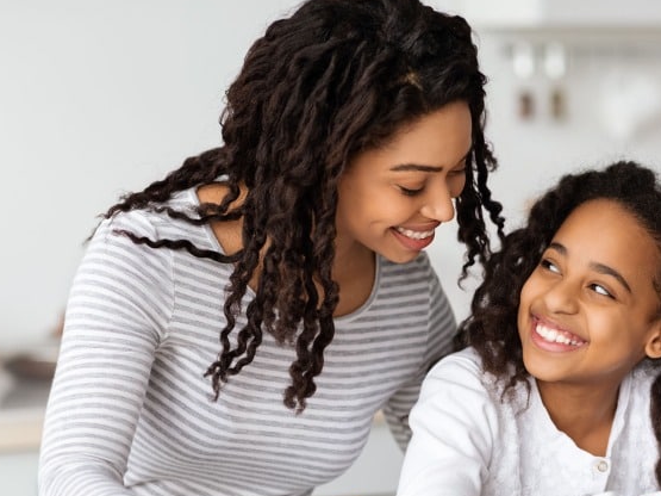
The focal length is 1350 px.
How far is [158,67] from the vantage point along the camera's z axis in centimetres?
297

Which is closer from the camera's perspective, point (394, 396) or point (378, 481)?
point (394, 396)

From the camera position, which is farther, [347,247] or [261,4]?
[261,4]

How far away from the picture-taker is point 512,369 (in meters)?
1.64

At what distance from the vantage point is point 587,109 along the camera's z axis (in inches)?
127

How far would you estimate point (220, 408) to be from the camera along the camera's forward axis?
1.55 m

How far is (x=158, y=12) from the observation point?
295 cm

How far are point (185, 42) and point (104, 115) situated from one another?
24 centimetres

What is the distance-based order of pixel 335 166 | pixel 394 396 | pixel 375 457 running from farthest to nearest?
pixel 375 457 → pixel 394 396 → pixel 335 166

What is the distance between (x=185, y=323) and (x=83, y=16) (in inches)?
62.3

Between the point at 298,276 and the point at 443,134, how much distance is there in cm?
22

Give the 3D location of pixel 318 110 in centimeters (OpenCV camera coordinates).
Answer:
(-1, -14, 142)

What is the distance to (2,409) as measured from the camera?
2.49 metres

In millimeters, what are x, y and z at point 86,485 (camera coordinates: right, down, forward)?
(-223, 217, 1239)

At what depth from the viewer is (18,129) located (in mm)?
2909

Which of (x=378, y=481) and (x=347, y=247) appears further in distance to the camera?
(x=378, y=481)

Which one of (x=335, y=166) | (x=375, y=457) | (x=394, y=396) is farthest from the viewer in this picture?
(x=375, y=457)

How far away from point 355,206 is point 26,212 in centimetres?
160

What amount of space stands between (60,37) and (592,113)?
4.12ft

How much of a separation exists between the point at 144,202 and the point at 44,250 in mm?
1493

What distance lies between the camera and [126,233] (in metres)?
1.45

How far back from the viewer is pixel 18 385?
2.70 metres

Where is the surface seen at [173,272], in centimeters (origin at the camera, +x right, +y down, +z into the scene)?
(-17, 3, 148)
